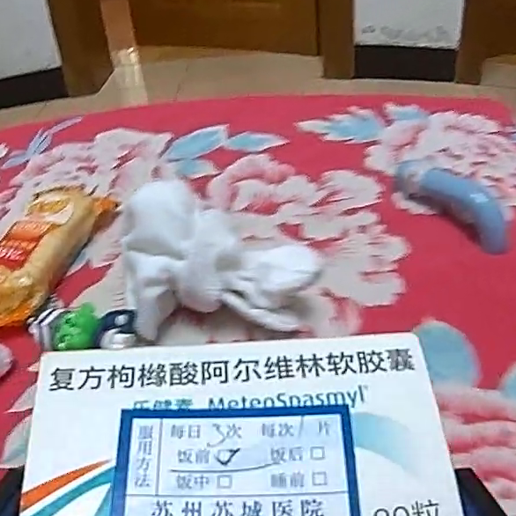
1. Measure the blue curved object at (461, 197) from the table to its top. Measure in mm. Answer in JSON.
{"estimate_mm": 22}
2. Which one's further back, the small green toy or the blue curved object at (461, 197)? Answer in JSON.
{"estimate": "blue curved object"}
